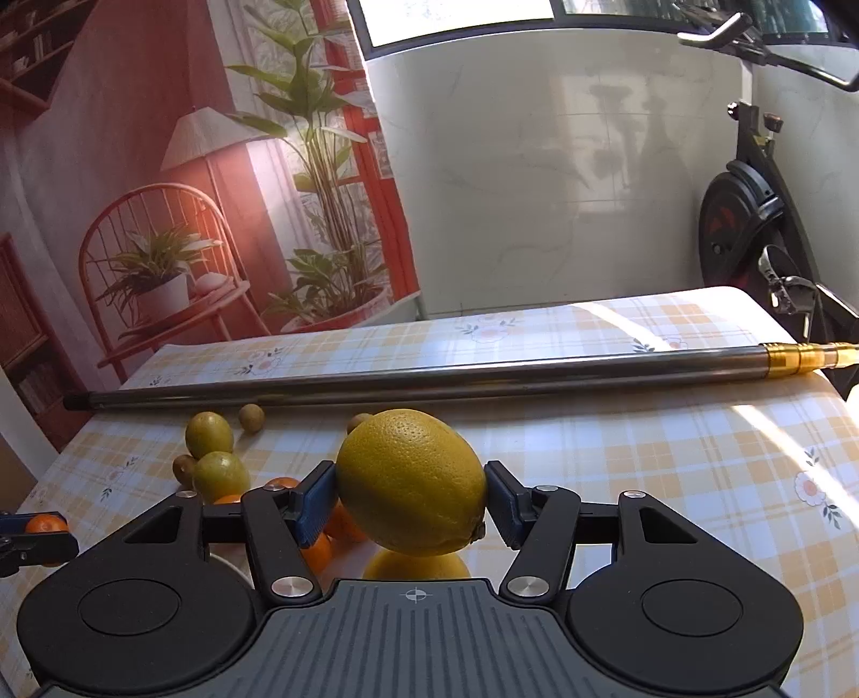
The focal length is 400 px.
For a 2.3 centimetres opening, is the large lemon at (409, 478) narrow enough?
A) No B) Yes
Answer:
A
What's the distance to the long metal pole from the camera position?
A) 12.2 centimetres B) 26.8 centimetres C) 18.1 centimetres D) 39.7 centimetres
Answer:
B
